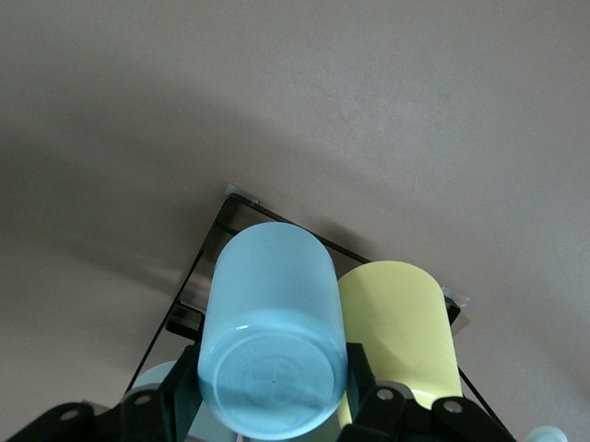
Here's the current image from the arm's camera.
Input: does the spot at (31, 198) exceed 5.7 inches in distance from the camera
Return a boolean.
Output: True
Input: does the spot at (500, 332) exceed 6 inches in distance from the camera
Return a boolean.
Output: True
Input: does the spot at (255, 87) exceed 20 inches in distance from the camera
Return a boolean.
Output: False
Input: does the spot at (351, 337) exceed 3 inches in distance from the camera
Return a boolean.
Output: True
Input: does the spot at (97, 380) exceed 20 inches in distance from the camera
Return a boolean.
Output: False
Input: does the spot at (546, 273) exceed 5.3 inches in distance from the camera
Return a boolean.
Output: True
